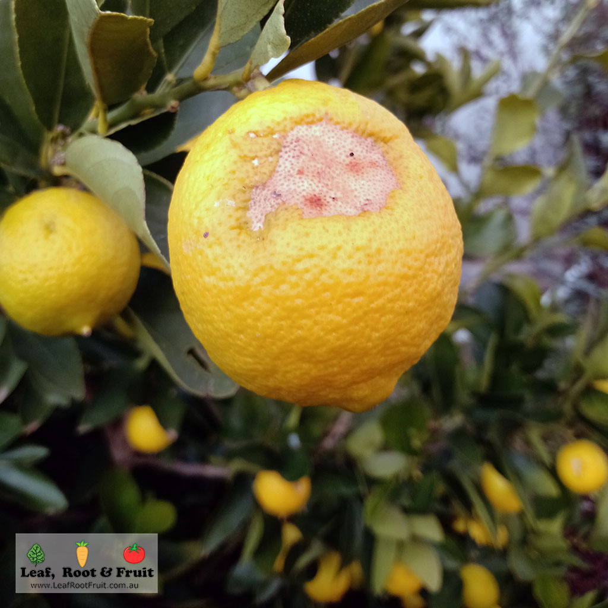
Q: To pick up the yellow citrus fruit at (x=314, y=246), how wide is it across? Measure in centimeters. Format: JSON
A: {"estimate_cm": 7.6}
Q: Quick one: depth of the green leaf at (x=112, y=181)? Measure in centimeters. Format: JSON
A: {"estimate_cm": 16.1}
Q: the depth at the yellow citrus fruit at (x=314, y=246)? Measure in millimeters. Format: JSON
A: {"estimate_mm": 147}
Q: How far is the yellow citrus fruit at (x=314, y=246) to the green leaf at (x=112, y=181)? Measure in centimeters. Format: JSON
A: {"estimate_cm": 5.9}
